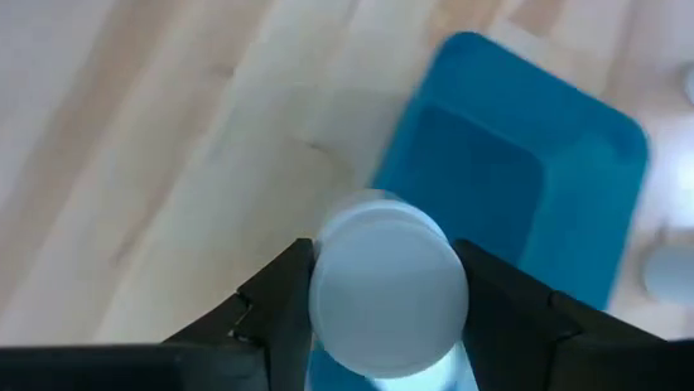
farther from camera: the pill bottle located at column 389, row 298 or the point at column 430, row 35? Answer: The point at column 430, row 35 sits farther back.
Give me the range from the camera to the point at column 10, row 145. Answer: Close to 0.210m.
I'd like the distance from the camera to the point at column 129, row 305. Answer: It's 0.214m away.
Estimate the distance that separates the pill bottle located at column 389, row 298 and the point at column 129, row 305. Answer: Roughly 0.182m in a straight line.
